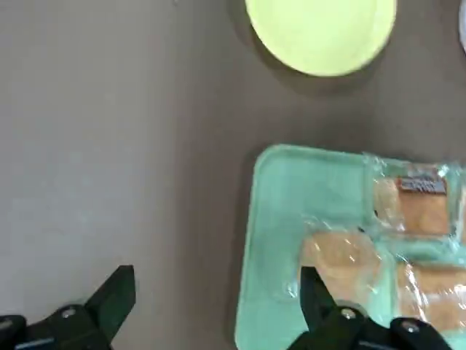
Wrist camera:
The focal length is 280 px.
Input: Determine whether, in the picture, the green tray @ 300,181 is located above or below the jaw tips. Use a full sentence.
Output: In the picture, the green tray @ 300,181 is above the jaw tips.
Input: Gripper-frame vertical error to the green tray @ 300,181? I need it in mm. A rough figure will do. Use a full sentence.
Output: In the eye-in-hand camera, the up/down gap between the gripper's aim and the green tray @ 300,181 is 22mm up.
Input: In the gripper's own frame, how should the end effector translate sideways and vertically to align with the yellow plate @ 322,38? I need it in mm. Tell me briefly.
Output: Move 114mm right and 198mm up.
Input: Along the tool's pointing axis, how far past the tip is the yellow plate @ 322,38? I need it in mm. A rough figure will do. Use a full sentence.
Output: The remaining forward travel before the fingers are even with the yellow plate @ 322,38 is 219mm.
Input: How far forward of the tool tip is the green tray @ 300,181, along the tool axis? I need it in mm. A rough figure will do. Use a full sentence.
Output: The approach depth from the fingertips to the green tray @ 300,181 is about 198mm.
